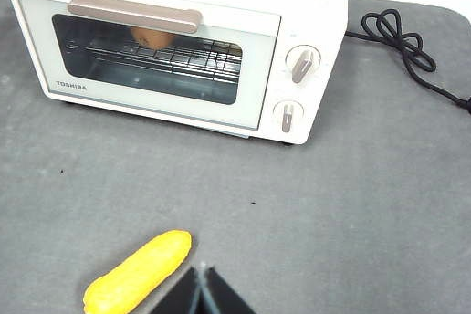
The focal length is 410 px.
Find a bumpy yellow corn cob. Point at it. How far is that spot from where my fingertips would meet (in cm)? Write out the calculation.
Where the fingertips would meet: pixel (204, 276), depth ≈ 13.4 cm
Bumpy yellow corn cob: pixel (136, 276), depth ≈ 41.0 cm
Ahead = object depth − fingertip depth = 41.0 − 13.4 = 27.6 cm
Right of the fingertips ≈ -6.8 cm
Down from the fingertips ≈ 5.3 cm
Total distance = √(ahead² + right² + down²) = √(27.6² + (-6.8)² + 5.3²) = 28.9 cm
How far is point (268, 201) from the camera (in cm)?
51.9
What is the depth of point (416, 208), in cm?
52.4
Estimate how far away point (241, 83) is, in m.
0.483
